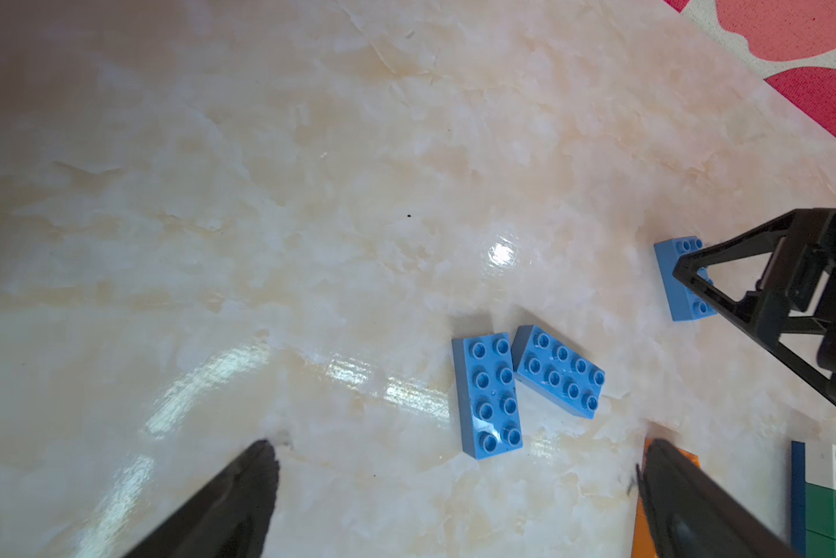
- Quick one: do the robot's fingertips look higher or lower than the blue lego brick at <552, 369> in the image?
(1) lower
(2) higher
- (1) lower
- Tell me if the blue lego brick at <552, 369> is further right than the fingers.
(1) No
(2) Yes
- (2) Yes
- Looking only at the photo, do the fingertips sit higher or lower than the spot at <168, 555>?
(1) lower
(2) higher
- (2) higher
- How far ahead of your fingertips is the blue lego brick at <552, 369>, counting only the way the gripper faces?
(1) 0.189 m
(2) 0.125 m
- (2) 0.125 m
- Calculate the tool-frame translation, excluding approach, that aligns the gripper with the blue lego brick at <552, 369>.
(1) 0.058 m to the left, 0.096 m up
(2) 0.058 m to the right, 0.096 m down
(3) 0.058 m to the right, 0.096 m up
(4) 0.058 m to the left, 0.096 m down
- (2) 0.058 m to the right, 0.096 m down
